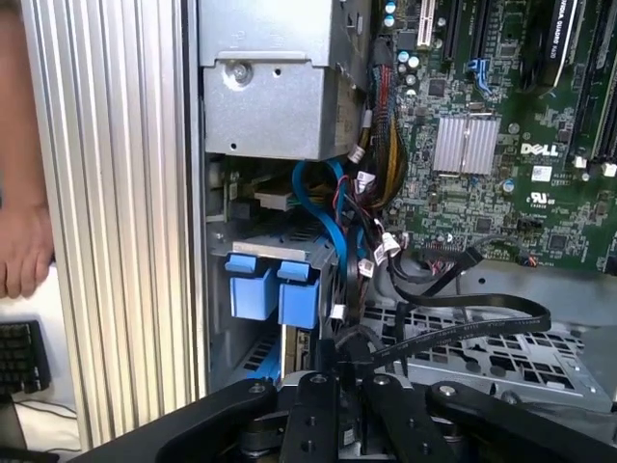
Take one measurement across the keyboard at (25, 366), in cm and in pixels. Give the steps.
True size ≈ 12.2 cm
Endpoints: (25, 321), (25, 393)
Size in pixels = 393 - 321 = 72 px
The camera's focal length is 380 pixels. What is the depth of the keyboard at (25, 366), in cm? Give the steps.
Depth = focal length × true size / size in pixels = 380 × 12.2 / 72 = 64.4 cm
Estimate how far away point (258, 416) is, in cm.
10.3
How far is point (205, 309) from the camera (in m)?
0.229
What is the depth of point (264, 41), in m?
0.179
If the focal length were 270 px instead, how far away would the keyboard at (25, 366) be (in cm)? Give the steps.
Depth = focal length × true size / size in pixels = 270 × 12.2 / 72 = 45.8 cm
